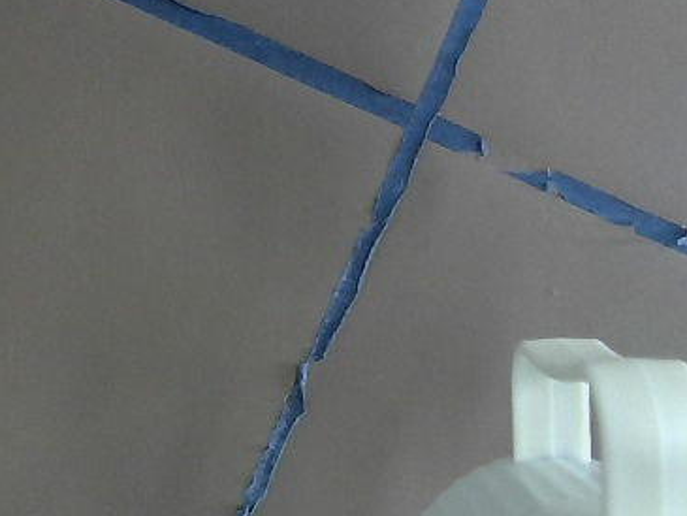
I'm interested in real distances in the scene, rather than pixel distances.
[request] How far does pixel <398, 439> sit from pixel <352, 257>? Reply in plain English.
[reply] About 0.080m apart.
[request] In this photo, does pixel <21, 164> lie less than 0.46m from the point the shot was taken from?
[reply] yes
[request] Checking: how far is pixel <149, 93> from pixel <21, 164>? Reply in plain English.
[reply] 0.053m
[request] What's the depth to pixel <352, 257>? Reply in plain English.
[reply] It's roughly 0.345m from the lens.
[request] Under 0.8m from the camera, pixel <149, 93>?
[reply] yes
